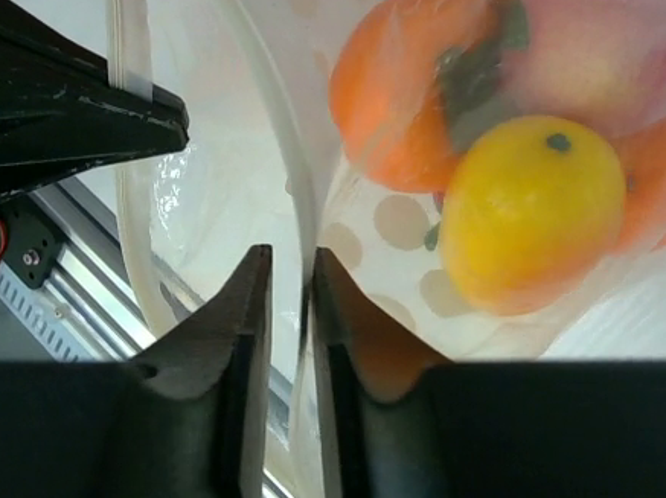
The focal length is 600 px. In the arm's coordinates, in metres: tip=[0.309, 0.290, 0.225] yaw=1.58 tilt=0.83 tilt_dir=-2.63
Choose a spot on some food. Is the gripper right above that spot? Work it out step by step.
Food: at (532, 206)
Going straight down, the gripper lands at: (471, 156)
Offset right in the picture ≈ 0.045 m
Offset up in the picture ≈ -0.004 m
Picture right, in the arm's axes = (cos(yaw), sin(yaw)) = (cos(1.58), sin(1.58)) = (-0.009, 1.000)
Picture up, in the arm's axes = (-sin(yaw), cos(yaw)) = (-1.000, -0.009)
Move = offset right × picture right + offset up × picture up = 0.045 × (-0.009, 1.000) + (-0.004) × (-1.000, -0.009) = (0.004, 0.045) m
New position = tip + move = (0.309, 0.290) + (0.004, 0.045) = (0.313, 0.335) m
Distance to move = √(0.004² + 0.045²) = 0.045 m
Lined up (within 0.02 m)? 0.045 ≥ 0.02, so no
